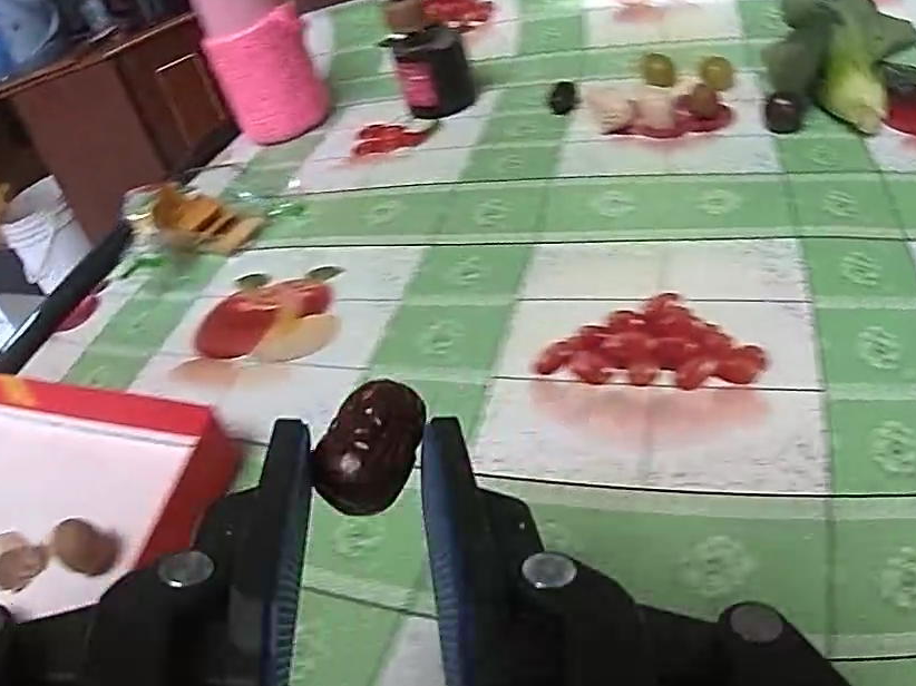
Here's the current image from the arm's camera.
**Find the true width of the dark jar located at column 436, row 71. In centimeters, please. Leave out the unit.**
5.4

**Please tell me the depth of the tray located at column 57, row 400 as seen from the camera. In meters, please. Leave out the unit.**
0.313

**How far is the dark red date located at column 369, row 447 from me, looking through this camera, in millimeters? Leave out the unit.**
120

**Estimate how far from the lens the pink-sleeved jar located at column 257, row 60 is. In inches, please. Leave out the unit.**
20.0

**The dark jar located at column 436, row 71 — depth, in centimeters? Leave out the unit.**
47.7

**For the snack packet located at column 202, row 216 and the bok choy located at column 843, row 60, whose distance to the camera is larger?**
snack packet

